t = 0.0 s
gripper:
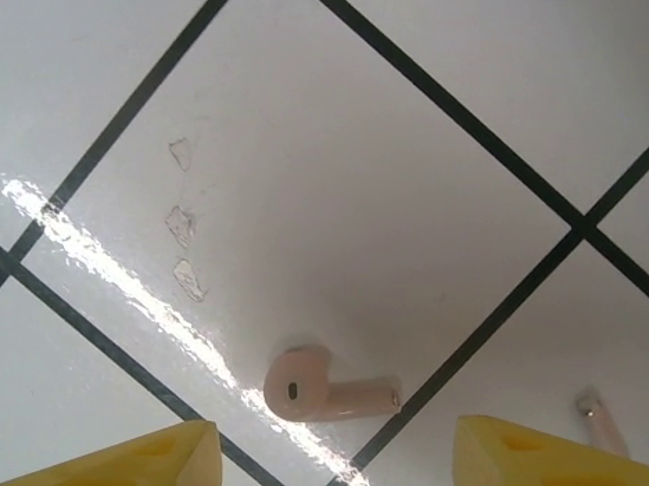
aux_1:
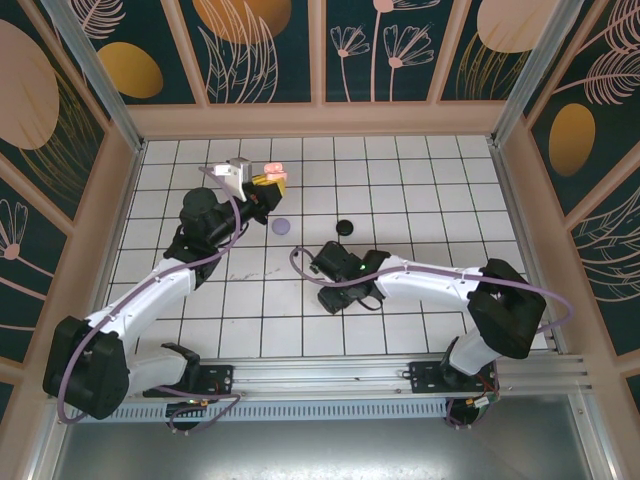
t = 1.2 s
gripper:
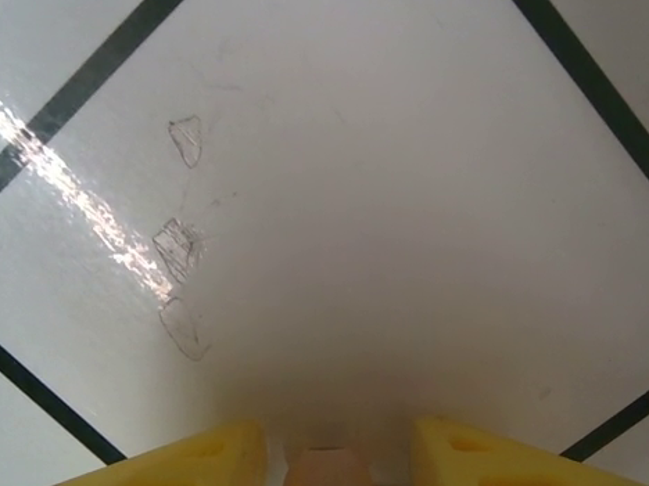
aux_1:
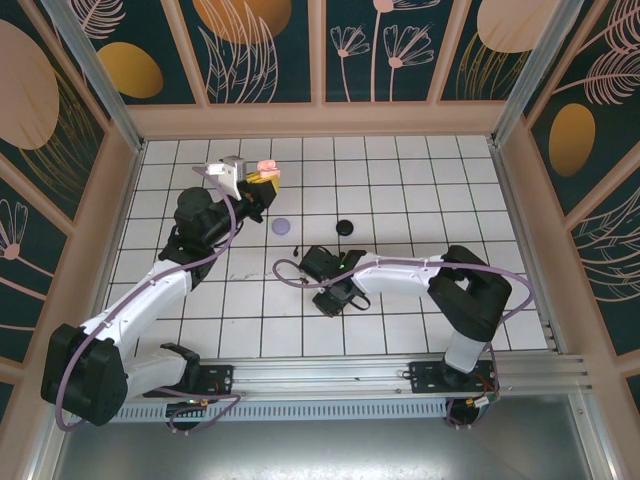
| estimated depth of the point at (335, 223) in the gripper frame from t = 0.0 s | 132 mm. |
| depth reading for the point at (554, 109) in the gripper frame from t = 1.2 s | 81 mm. |
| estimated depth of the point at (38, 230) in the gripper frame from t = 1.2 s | 86 mm. |
